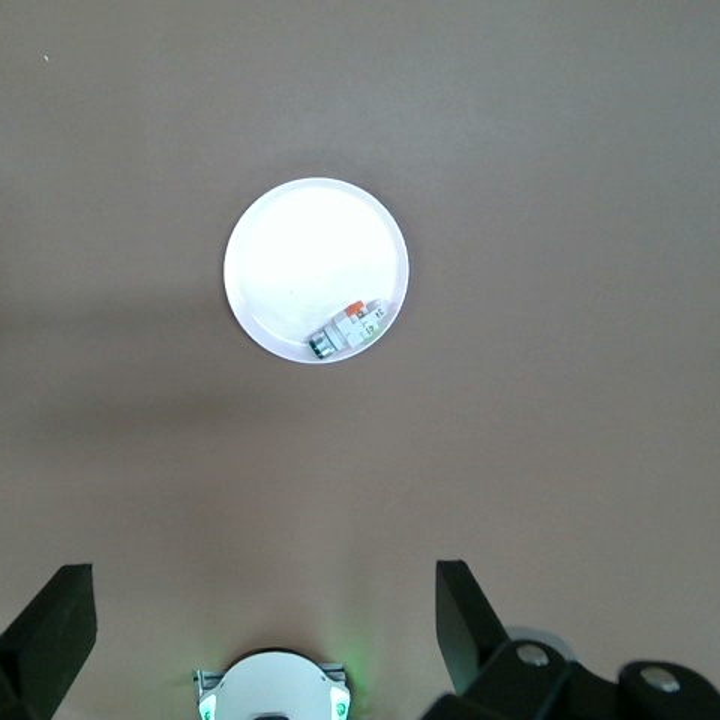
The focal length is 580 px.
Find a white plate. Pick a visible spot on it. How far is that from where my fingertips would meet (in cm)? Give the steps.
Where the fingertips would meet: pixel (265, 573), depth ≈ 16.4 cm
White plate: pixel (315, 248), depth ≈ 58.7 cm
Forward = object depth - fingertip depth = 58.7 - 16.4 = 42.3 cm
Right of the fingertips ≈ 2.3 cm
Down from the fingertips ≈ -17.5 cm
Distance = sqrt(forward^2 + right^2 + down^2) = sqrt(42.3^2 + 2.3^2 + (-17.5)^2) = 45.8 cm
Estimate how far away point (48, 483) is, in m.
0.65
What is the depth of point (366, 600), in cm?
69.9
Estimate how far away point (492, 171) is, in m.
0.58
